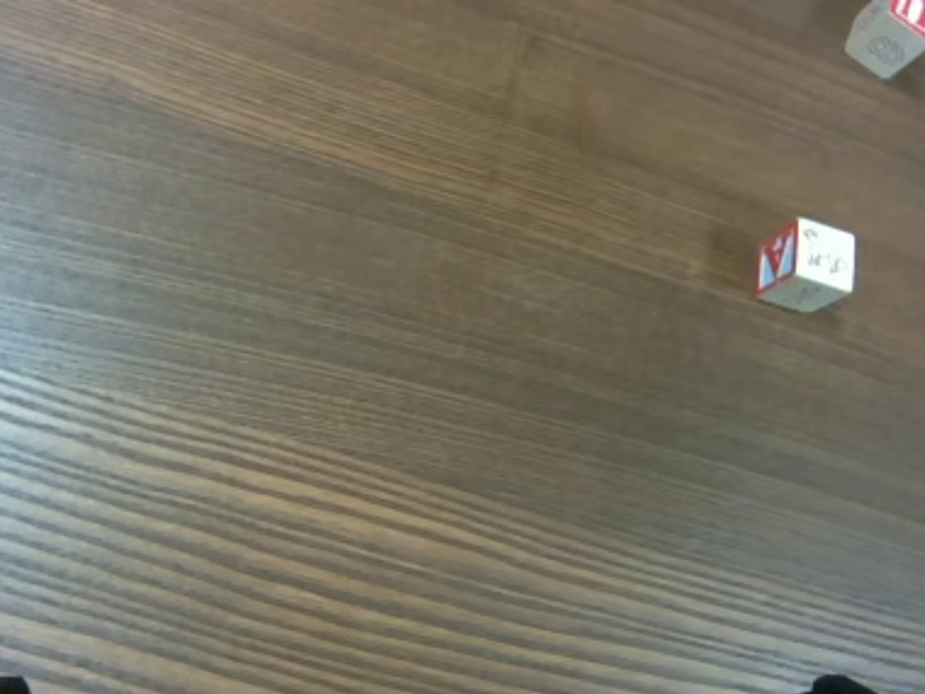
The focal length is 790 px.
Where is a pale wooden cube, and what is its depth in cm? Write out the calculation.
Location: (809, 254)
Edges: (803, 310), (809, 221)
Apparent size = √((809 − 803)² + (310 − 221)²) = 89 px
Real size ≈ 4.1 cm
Distance = focal length × real size ÷ apparent size = 790 × 4.1 ÷ 89 = 36.4 cm
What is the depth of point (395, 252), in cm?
33.3
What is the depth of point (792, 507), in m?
0.355
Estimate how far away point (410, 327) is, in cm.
32.8
